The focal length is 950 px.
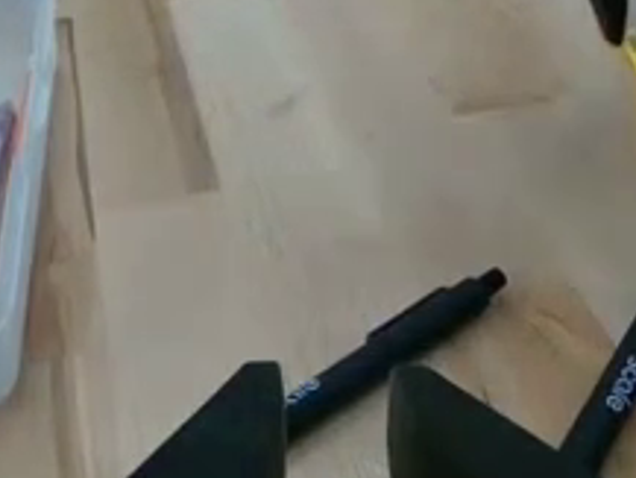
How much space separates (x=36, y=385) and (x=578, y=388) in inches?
5.84

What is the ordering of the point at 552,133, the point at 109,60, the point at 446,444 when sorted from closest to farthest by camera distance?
the point at 446,444 < the point at 552,133 < the point at 109,60

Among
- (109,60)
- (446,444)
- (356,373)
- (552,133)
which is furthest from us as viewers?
(109,60)

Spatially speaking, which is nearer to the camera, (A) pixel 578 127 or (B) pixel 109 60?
(A) pixel 578 127

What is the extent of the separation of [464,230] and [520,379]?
2.42 inches

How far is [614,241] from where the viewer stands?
294 millimetres

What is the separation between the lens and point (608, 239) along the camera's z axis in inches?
11.61

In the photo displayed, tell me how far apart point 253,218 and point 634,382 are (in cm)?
13.0

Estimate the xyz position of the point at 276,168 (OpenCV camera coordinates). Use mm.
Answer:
(-15, -25, 337)

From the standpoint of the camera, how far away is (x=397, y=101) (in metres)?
0.363

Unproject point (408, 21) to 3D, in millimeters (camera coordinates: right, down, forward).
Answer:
(38, -94, 413)

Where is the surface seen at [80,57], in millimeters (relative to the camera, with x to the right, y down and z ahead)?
(-105, -80, 411)

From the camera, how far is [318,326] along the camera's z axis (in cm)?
27.6

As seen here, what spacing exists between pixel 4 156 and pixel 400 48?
0.165 m

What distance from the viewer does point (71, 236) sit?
316mm

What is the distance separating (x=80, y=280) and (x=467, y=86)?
6.53 inches

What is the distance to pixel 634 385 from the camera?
0.805 feet

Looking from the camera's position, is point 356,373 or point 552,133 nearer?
point 356,373

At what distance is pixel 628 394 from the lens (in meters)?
0.243

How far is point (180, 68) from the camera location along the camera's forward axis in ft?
1.303

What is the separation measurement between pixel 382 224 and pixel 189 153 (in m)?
0.084

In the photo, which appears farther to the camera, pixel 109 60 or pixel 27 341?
pixel 109 60

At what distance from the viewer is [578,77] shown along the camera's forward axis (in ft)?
1.201
